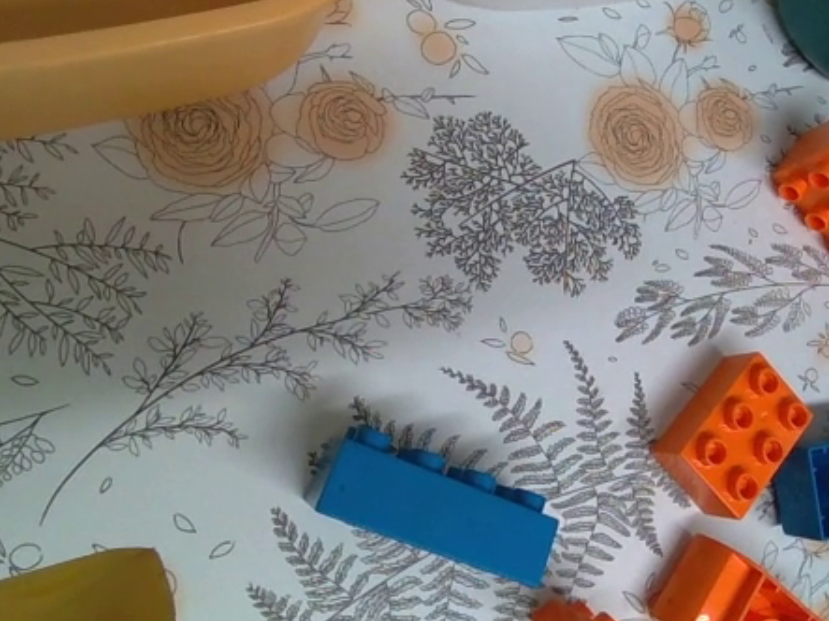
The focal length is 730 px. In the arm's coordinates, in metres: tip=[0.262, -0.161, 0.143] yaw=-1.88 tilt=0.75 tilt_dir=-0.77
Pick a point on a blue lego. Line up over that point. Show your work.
Blue lego: at (438, 505)
Going straight down, the gripper lands at: (381, 522)
Gap right in the picture ~ 0.015 m
Gap up in the picture ~ 0.004 m
Picture right, in the arm's axes = (cos(yaw), sin(yaw)) = (cos(-1.88), sin(-1.88)) = (-0.304, -0.953)
Picture up, in the arm's axes = (-sin(yaw), cos(yaw)) = (0.953, -0.304)
Move = gap right * picture right + gap up * picture up = 0.015 * (-0.304, -0.953) + 0.004 * (0.953, -0.304) = (-0.001, -0.016) m
Goal = tip + move = (0.262, -0.161) + (-0.001, -0.016) = (0.261, -0.177) m
Length of the move = sqrt((-0.001)**2 + (-0.016)**2) = 0.016 m
Lined up before the move (within 0.02 m)? 0.016 < 0.02, so yes
